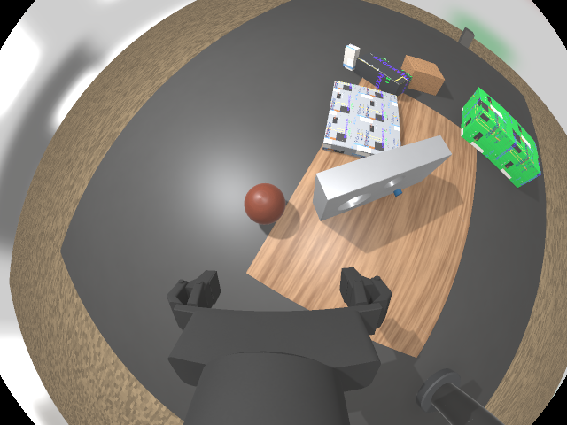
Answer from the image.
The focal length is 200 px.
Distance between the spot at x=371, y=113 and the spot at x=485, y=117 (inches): 9.9
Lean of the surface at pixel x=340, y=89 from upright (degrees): 90
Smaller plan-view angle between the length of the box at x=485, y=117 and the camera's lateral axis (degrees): 31
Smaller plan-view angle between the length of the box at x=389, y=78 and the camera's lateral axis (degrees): 51
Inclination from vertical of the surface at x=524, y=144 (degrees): 89
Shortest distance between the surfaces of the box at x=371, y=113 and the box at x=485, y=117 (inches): 6.8
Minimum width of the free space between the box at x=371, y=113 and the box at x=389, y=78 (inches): 0.4
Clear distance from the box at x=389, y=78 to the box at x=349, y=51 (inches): 0.3
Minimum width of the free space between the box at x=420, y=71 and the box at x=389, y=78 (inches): 0.6
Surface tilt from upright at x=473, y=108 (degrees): 0
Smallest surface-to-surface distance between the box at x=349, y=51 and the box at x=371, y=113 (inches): 3.3
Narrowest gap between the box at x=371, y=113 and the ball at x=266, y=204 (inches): 4.1
